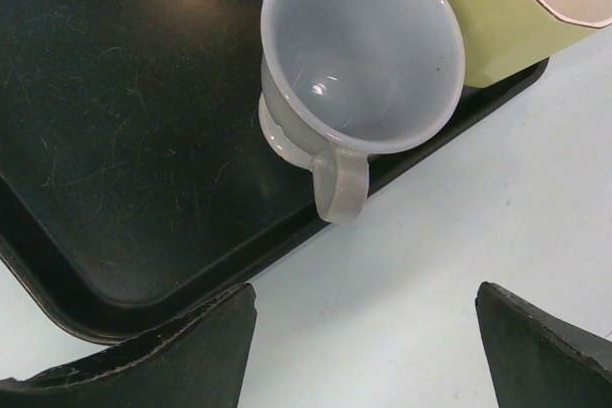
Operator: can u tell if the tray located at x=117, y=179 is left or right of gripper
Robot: left
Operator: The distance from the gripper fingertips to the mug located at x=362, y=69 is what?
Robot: approximately 5.2 inches
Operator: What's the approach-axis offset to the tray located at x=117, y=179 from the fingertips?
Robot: approximately 3.2 inches
